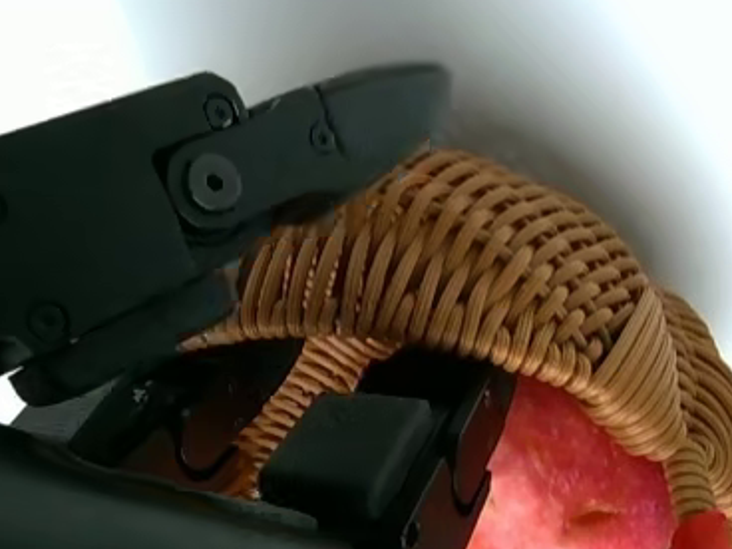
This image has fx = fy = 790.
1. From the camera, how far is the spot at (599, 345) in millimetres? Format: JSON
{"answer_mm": 135}
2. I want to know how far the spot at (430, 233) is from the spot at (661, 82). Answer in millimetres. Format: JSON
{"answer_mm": 85}
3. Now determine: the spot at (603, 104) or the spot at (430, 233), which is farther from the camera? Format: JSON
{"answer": "spot at (603, 104)"}
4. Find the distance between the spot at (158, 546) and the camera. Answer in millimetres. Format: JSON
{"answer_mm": 69}
